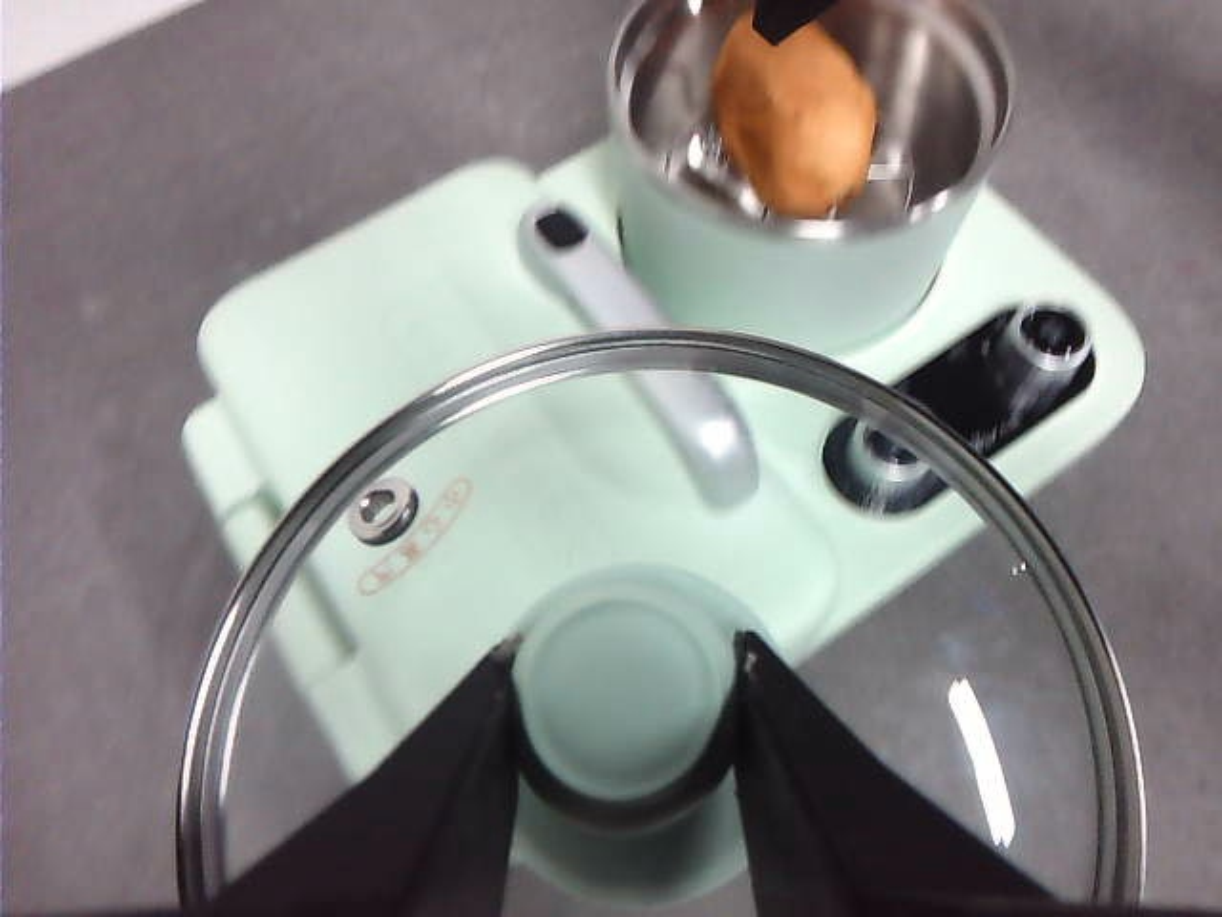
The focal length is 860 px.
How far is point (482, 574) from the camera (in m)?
0.314
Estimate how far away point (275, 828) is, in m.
0.364
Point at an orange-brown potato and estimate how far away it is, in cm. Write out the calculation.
Location: (795, 109)
Edge pixels: (715, 107), (873, 129)
Apparent size = √((873 − 715)² + (129 − 107)²) = 160 px
Real size ≈ 6.8 cm
Depth = focal length × real size / apparent size = 860 × 6.8 / 160 = 36.5 cm
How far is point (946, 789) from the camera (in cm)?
36.1
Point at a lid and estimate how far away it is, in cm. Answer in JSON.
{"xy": [548, 505], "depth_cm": 32.4}
